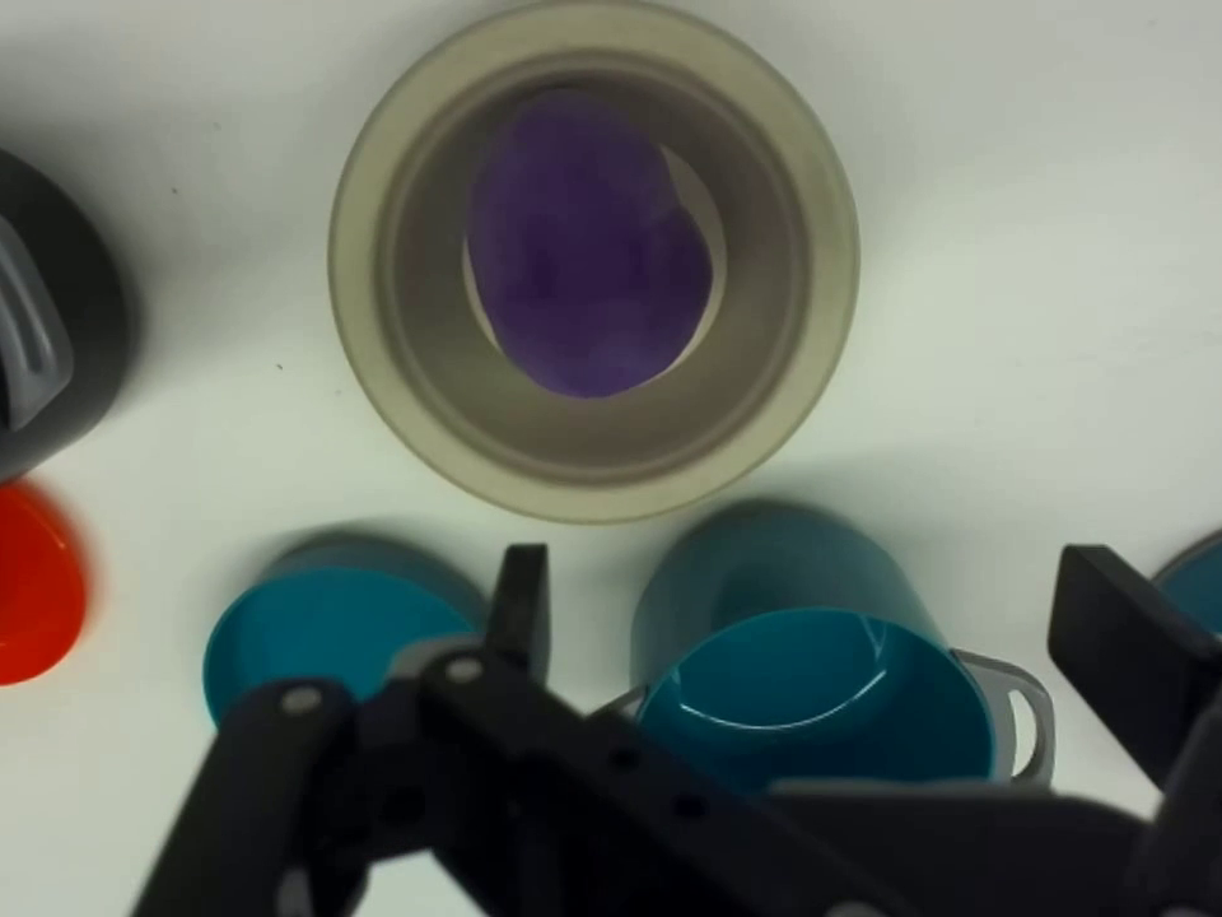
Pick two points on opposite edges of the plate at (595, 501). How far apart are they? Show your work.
Real span ≈ 14.5 cm
Opposite edges: (329, 262), (859, 262)
Apparent span = 859 - 329 = 530 px
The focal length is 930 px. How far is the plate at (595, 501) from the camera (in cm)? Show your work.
Depth = focal length × real span / apparent span = 930 × 14.5 / 530 = 25.4 cm
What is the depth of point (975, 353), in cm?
31.8
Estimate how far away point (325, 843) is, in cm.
9.9
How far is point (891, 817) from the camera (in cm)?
9.2
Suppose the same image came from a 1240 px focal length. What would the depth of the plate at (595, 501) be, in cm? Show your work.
Depth = focal length × real span / apparent span = 1240 × 14.5 / 530 = 33.9 cm
